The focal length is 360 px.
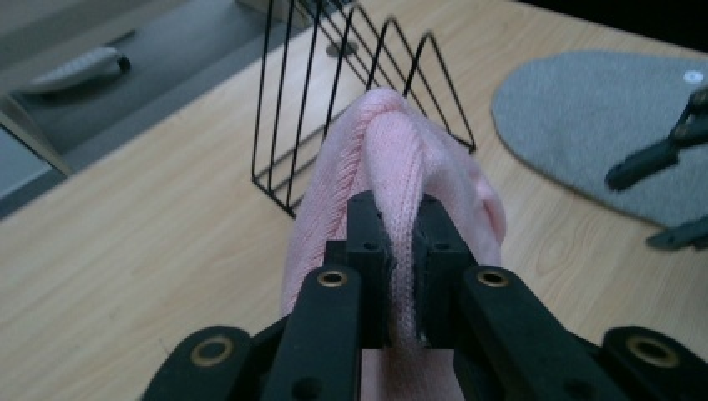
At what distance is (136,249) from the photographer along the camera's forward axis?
1.195ft

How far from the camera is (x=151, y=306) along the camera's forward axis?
0.327 meters

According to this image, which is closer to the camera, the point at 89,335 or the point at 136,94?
the point at 89,335

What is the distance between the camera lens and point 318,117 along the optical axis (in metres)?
0.451

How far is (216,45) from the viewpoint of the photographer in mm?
1676

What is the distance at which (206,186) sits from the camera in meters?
0.405

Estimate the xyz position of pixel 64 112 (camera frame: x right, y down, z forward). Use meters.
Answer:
(-1.212, -0.367, 1.498)

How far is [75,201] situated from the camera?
0.410 m

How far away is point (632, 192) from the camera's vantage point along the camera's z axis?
1.107 ft

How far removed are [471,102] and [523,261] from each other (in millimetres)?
211

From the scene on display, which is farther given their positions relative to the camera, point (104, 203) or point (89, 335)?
point (104, 203)

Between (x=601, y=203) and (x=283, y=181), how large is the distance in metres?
0.316

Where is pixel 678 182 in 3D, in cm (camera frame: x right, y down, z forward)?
(30.7, -1.7, 34.1)

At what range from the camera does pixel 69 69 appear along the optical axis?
1472 mm

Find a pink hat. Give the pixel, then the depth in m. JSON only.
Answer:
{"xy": [393, 151], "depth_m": 0.104}

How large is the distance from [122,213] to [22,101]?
1.747 metres

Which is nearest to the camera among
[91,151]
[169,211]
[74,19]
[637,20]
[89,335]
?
[89,335]

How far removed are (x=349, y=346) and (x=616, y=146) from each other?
425 mm
